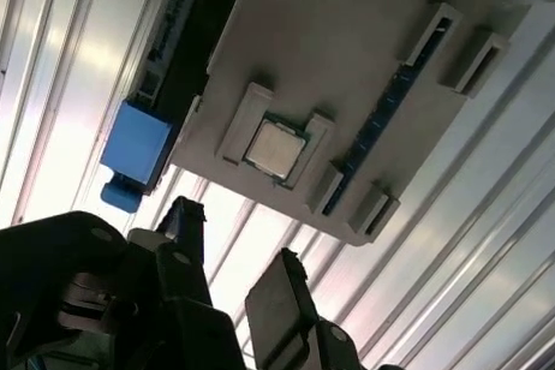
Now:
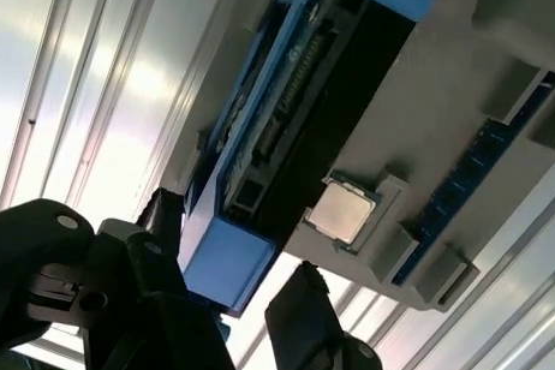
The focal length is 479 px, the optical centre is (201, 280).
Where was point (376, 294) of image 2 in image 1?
[315, 232]
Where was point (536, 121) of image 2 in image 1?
[442, 67]
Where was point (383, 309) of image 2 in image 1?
[322, 247]
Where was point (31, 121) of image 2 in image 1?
[3, 71]
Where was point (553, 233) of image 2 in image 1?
[469, 173]
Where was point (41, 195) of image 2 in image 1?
[13, 139]
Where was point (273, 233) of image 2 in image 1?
[170, 117]
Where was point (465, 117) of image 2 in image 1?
[380, 62]
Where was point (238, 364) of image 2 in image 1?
hidden
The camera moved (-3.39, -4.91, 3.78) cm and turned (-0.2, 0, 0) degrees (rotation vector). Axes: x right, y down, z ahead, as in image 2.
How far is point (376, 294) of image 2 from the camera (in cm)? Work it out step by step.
Same point in image 1: (315, 232)
Lens distortion: small
Without the rotation = (315, 232) rotated by (0.2, 0, 0) degrees = (315, 230)
Parallax in y = 230 − 294 = -64 px
Pixels from centre = 230 − 280 = -50 px
Depth = (focal length × move down − pixels from centre × move ahead) / parallax = (479 × (-4.91) − (-50) × 3.78) / (-64) = (-2351.89 − (-189)) / (-64) = -2162.89 / (-64) = 33.8 cm
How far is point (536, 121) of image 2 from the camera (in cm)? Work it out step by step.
Same point in image 1: (442, 67)
Lens distortion: small
Without the rotation = (442, 67) rotated by (0.2, 0, 0) degrees = (442, 65)
Parallax in x = 442 − 536 = -94 px
Pixels from centre = 442 − 201 = 241 px
Depth = (focal length × move right − pixels from centre × move ahead) / parallax = (479 × (-3.39) − 241 × 3.78) / (-94) = (-1623.81 − 910.98) / (-94) = -2534.79 / (-94) = 27.0 cm
